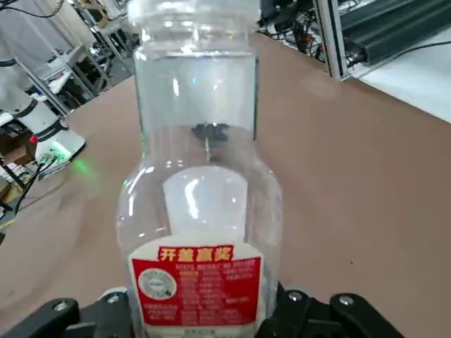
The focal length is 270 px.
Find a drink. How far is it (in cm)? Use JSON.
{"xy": [204, 205], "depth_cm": 10.0}
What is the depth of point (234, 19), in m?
0.101
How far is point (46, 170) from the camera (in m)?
1.135
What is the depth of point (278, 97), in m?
0.806
